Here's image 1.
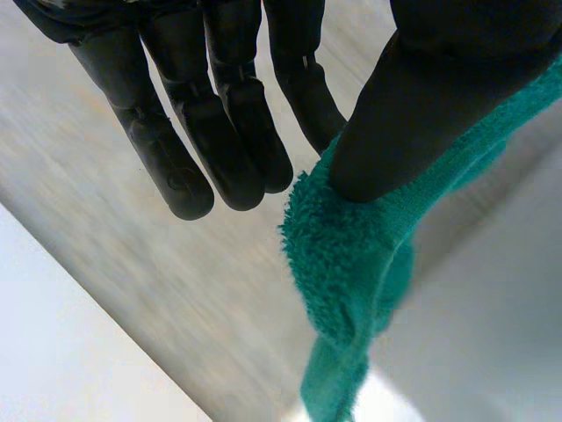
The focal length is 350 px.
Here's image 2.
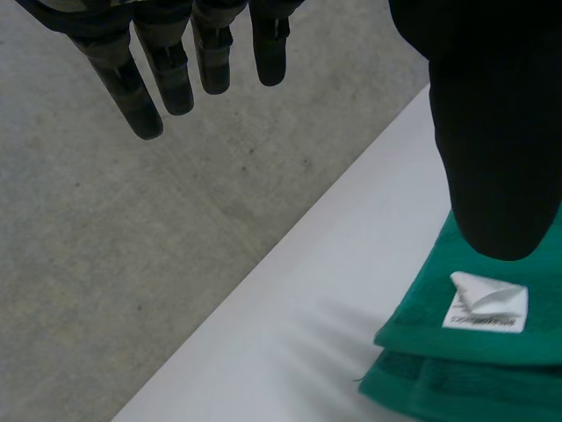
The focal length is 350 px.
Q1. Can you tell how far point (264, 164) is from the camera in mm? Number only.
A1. 686

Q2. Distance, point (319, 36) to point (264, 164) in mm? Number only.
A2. 305

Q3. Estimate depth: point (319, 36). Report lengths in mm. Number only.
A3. 731

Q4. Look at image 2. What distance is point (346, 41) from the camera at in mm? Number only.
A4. 757

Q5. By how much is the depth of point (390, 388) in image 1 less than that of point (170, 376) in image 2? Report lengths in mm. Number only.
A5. 76

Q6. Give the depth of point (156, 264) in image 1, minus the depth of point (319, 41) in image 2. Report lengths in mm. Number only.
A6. -168

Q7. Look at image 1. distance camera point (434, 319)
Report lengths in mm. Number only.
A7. 478

